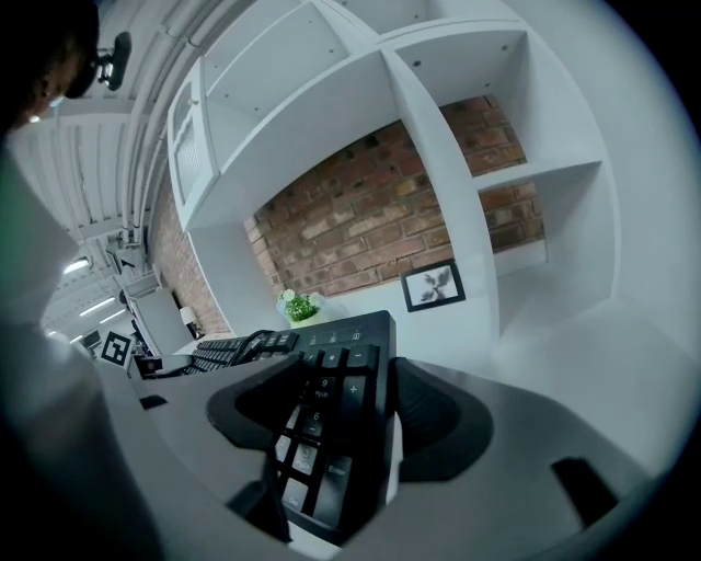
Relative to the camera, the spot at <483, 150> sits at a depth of 0.326 metres.
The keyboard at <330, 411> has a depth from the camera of 0.068 metres.
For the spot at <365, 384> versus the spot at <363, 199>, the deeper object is the spot at <363, 199>.
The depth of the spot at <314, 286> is 0.686 metres.
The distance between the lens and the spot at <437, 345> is 0.281 metres.
